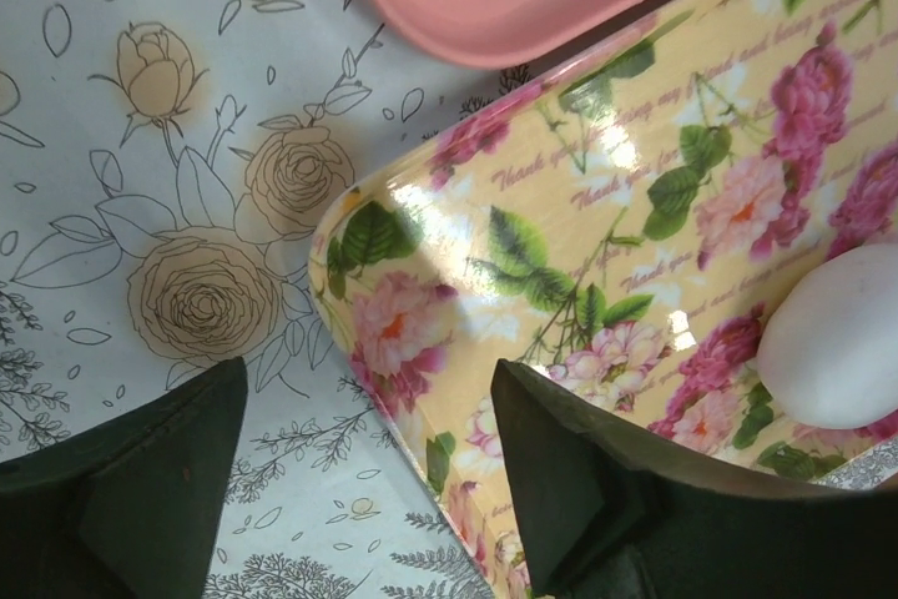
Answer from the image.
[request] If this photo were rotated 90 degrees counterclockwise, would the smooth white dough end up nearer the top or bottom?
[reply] Top.
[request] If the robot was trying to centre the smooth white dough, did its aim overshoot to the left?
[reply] Yes.
